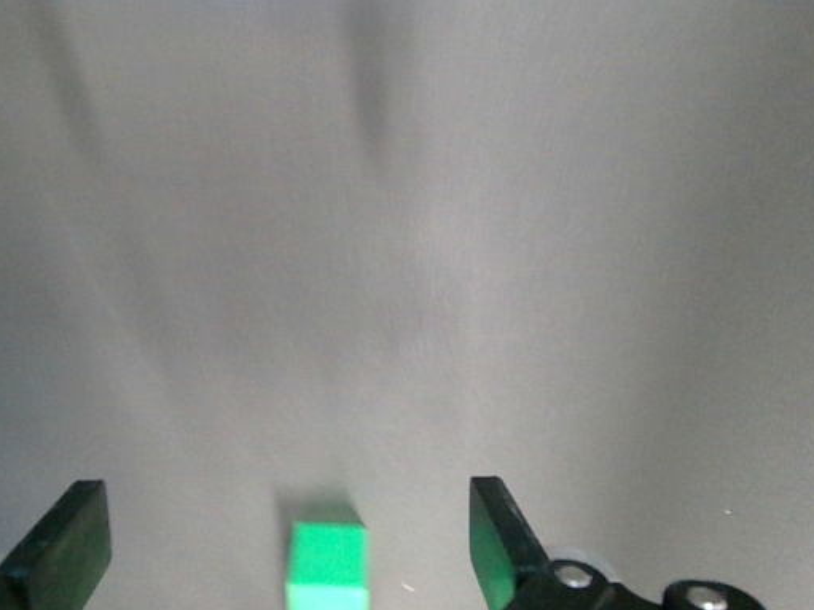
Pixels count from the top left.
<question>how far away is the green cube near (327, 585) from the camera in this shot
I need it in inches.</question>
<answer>11.5 inches.</answer>
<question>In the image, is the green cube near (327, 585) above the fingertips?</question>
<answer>No.</answer>
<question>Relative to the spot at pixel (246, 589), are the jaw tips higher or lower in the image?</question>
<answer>Higher.</answer>
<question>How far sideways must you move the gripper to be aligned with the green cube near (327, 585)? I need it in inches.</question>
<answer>Right by 0.3 inches.</answer>
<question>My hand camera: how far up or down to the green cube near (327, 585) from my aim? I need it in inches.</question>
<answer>Down by 3.6 inches.</answer>
